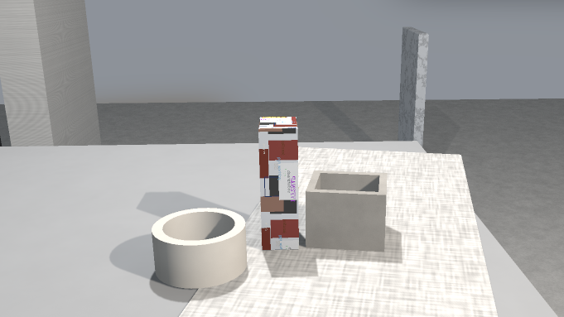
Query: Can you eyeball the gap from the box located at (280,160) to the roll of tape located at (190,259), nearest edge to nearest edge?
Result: About 0.9 inches
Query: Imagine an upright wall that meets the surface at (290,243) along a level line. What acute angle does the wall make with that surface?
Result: About 0°
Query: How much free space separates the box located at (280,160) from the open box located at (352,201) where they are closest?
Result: About 0.3 inches
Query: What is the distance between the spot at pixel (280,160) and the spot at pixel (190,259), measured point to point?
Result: About 5.6 inches
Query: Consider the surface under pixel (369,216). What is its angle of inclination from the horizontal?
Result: About 90°
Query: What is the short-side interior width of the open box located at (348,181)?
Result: About 2.3 inches
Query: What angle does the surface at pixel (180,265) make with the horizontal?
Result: About 90°
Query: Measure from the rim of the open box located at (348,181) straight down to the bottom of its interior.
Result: About 2.4 inches
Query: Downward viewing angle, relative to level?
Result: About 17°
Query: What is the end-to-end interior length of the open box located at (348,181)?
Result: About 2.9 inches
